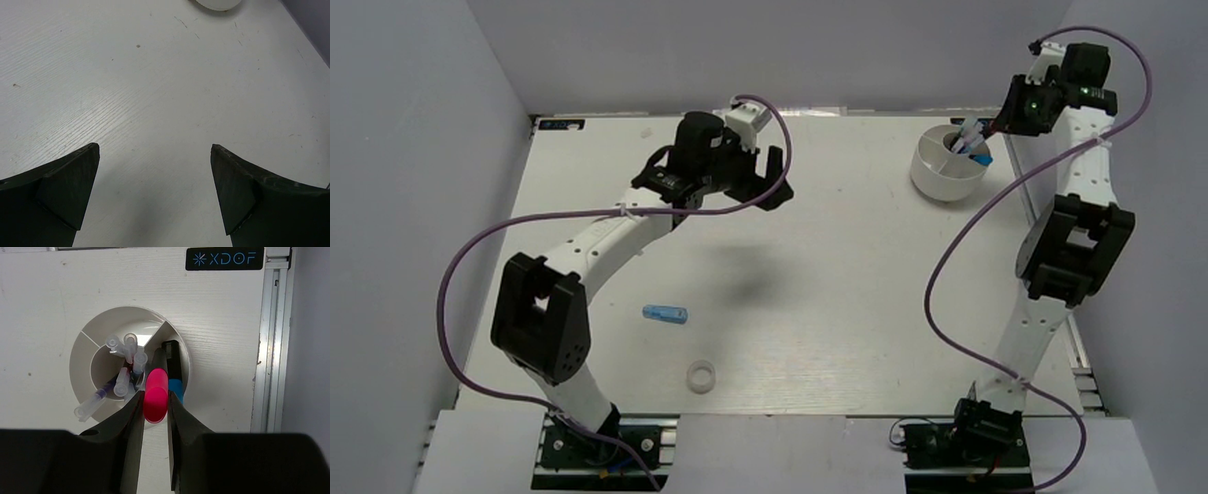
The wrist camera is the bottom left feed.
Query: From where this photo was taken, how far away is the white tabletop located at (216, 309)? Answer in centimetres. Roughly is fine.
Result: 30 centimetres
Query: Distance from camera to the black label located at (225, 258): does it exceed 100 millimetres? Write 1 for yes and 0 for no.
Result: 1
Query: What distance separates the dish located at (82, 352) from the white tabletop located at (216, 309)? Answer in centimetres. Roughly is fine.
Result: 20 centimetres
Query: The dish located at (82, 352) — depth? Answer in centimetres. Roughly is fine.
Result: 26 centimetres
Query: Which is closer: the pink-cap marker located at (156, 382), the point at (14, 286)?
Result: the pink-cap marker located at (156, 382)
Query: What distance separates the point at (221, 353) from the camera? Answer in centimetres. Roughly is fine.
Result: 30 centimetres
